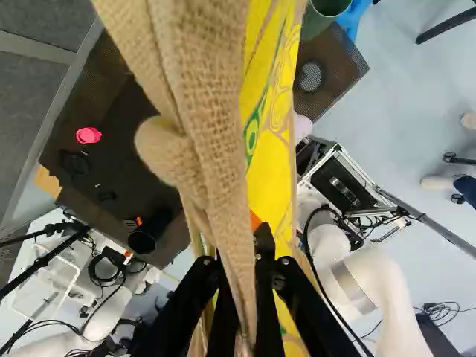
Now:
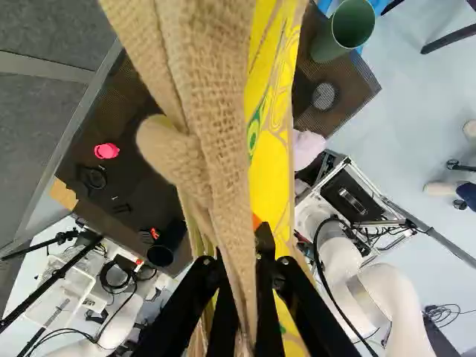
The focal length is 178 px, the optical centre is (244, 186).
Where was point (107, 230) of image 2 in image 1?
[93, 220]
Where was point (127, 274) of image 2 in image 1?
[117, 268]
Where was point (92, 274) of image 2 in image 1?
[78, 264]
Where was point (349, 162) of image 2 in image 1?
[339, 149]
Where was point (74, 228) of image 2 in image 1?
[64, 220]
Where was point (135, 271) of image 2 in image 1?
[124, 263]
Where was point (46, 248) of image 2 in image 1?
[34, 239]
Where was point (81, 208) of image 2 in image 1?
[65, 196]
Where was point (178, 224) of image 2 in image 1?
[163, 212]
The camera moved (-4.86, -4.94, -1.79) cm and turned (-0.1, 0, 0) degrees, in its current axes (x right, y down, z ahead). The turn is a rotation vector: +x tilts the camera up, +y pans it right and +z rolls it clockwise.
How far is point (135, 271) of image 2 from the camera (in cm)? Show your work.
In image 1: (124, 263)
Lens distortion: small
Corrected for the turn = (124, 263) rotated by (0.1, 0, 0) degrees = (124, 263)
Parallax in x = 124 − 135 = -11 px
Pixels from centre = 124 − 244 = -120 px
Depth = (focal length × move right − pixels from centre × move ahead) ÷ parallax = (178 × (-4.86) − (-120) × (-1.79)) ÷ (-11) = (-865.08 − 214.8) ÷ (-11) = -1079.88 ÷ (-11) = 98.2 cm
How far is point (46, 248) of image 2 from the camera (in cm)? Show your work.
In image 1: (34, 239)
Lens distortion: too large to triangulate
Depth by eye ≈ 87.2 cm
